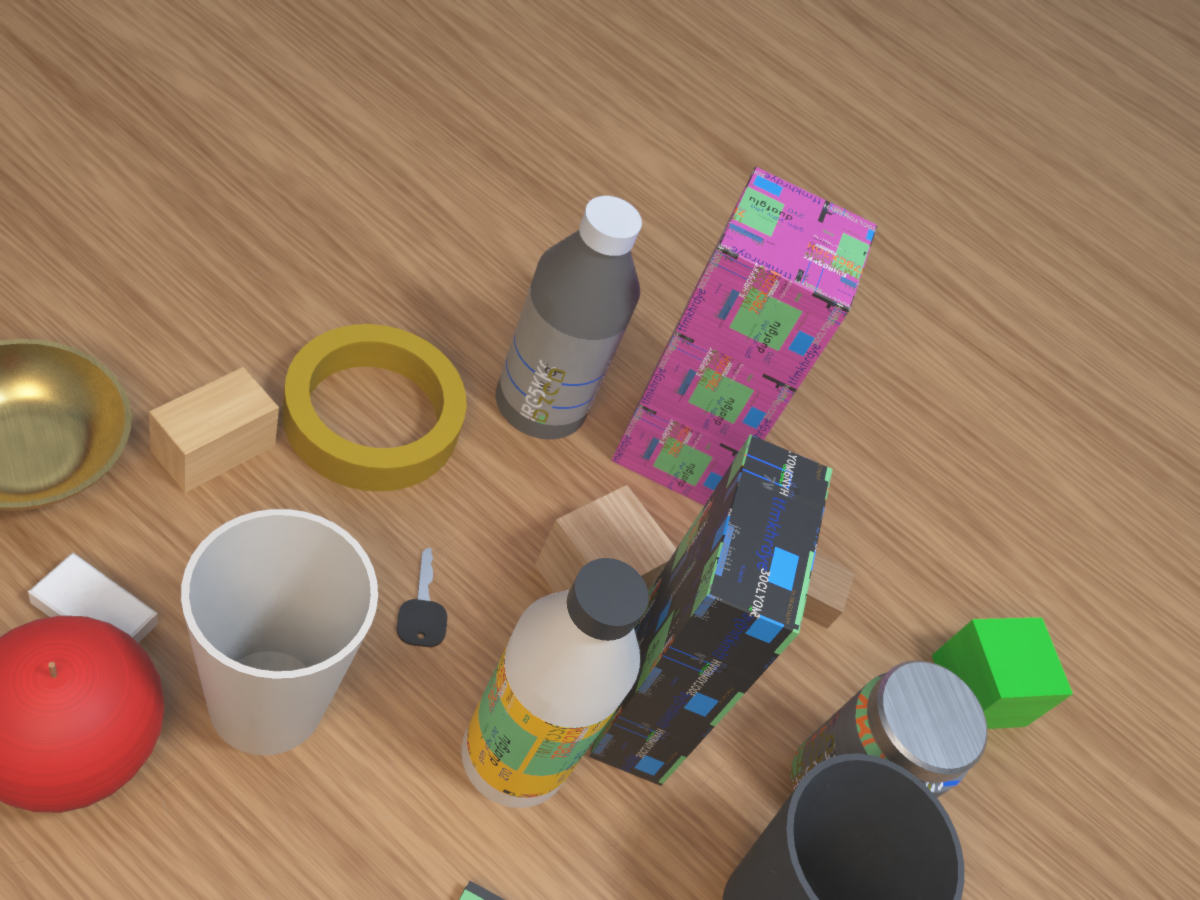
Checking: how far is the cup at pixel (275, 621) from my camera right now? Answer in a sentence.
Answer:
Its depth is about 572 mm.
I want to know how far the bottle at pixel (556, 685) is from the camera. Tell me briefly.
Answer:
Maybe 485 mm.
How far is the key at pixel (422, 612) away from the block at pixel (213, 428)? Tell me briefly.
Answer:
Close to 145 mm.
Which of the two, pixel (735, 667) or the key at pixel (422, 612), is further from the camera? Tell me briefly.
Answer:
The key at pixel (422, 612).
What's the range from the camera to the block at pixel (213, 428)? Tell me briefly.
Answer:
616 mm, roughly.
